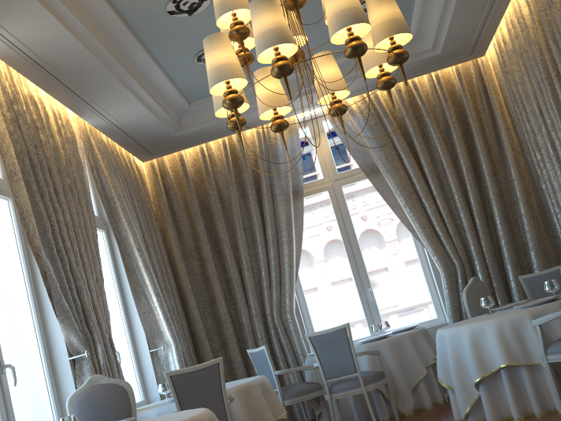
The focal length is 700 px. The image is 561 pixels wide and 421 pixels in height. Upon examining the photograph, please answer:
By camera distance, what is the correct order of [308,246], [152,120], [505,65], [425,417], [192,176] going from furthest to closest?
1. [308,246]
2. [192,176]
3. [505,65]
4. [152,120]
5. [425,417]

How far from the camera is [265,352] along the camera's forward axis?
777 centimetres

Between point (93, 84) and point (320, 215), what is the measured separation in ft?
33.0

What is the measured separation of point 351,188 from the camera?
16565mm

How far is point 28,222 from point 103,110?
223 cm

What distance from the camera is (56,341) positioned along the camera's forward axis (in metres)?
6.11

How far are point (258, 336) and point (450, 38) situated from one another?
449cm

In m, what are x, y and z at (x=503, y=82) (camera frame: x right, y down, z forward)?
(2.99, -1.72, 9.65)

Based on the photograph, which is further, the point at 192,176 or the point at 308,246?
the point at 308,246

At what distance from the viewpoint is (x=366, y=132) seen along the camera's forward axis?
9683 millimetres

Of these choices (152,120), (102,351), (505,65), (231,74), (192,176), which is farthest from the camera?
(192,176)

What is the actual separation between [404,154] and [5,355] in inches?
226

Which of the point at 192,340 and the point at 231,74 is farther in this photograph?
the point at 192,340

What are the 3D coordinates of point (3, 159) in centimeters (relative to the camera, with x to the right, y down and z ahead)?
(-237, -44, 585)

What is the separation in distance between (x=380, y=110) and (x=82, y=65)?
15.0ft

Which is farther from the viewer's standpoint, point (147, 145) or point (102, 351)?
point (147, 145)

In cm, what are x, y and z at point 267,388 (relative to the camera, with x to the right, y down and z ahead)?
(-12, 166, 652)

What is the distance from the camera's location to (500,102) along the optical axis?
976 cm

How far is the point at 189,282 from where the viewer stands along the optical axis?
31.5ft

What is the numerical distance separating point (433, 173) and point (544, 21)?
101 inches

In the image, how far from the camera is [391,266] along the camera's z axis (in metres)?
16.2

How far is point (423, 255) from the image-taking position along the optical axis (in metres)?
9.78

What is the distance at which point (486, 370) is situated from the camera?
5918mm
